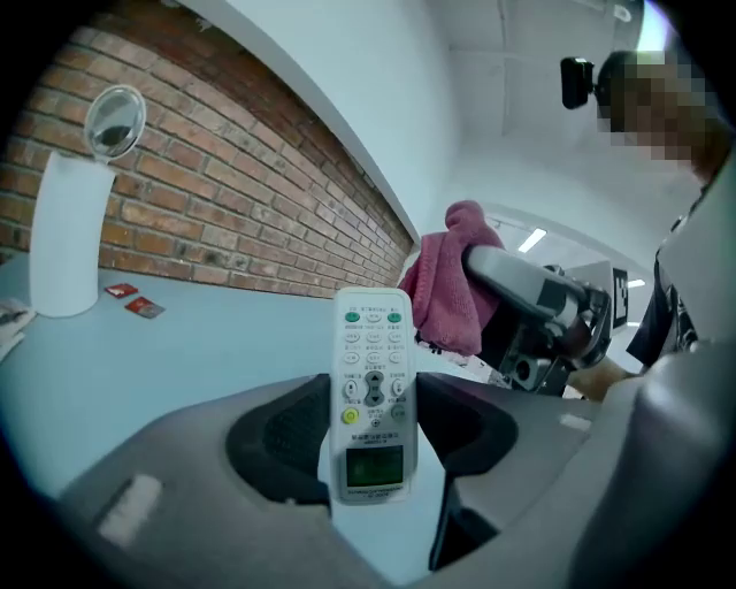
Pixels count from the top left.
Operator: Identify whichever of the spot at (270, 173) and the spot at (352, 303) lies farther from the camera.
Robot: the spot at (270, 173)
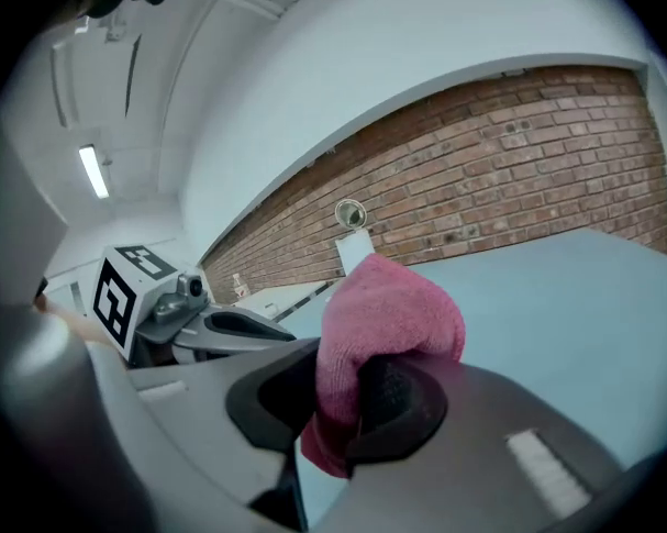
Operator: Identify whichever of the spot at (293, 257) and the spot at (395, 357) lies farther from the camera.
Robot: the spot at (293, 257)
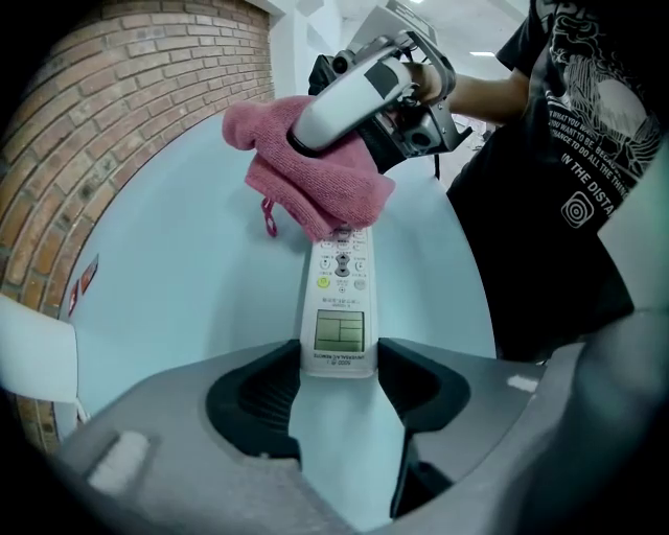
Operator: Identify whichever of the pink cloth located at (313, 183) and the spot at (325, 286) lies farther from the camera.
Robot: the spot at (325, 286)
